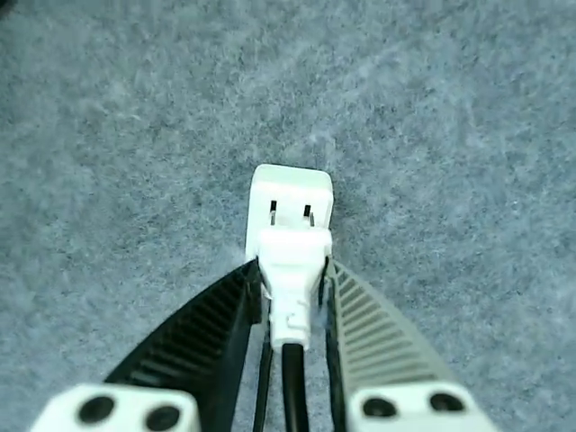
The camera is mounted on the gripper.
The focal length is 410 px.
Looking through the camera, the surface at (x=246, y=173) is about 15.9 centimeters away.
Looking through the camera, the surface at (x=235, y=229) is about 17.0 centimeters away.
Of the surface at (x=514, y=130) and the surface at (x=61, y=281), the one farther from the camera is the surface at (x=61, y=281).
